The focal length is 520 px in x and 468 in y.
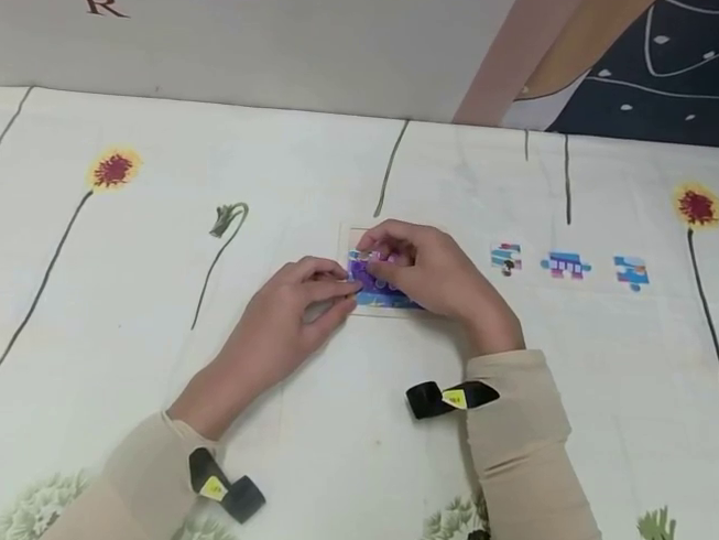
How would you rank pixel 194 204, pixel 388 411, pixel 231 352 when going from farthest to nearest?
pixel 194 204 > pixel 388 411 > pixel 231 352

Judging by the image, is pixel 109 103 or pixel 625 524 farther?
pixel 109 103

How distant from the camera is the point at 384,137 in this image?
0.582 meters

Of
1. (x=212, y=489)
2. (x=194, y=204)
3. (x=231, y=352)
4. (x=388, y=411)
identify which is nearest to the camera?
(x=212, y=489)

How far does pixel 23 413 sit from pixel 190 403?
0.158 m

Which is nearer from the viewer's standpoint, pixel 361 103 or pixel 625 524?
pixel 625 524

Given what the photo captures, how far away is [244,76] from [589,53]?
346 mm

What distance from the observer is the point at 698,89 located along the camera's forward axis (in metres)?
0.527

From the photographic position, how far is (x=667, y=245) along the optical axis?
1.801 ft

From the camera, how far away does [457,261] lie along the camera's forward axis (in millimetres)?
443

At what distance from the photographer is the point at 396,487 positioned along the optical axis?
43.6 cm

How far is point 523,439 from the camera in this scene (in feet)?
1.276

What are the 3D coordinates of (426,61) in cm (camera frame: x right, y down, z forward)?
(6.6, -23.0, 49.8)

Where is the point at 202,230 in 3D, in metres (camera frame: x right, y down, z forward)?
(-0.160, -0.044, 0.518)

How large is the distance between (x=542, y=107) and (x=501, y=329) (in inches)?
11.97

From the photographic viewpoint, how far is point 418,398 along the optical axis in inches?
17.06

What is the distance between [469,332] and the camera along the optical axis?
427mm

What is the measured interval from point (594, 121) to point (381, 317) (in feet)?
1.141

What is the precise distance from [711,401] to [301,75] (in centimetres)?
50.7

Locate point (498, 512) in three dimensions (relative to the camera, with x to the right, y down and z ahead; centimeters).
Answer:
(9.6, 18.6, 39.1)

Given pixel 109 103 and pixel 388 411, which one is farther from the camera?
pixel 109 103

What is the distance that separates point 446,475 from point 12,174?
20.94 inches

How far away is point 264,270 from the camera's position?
19.92 inches
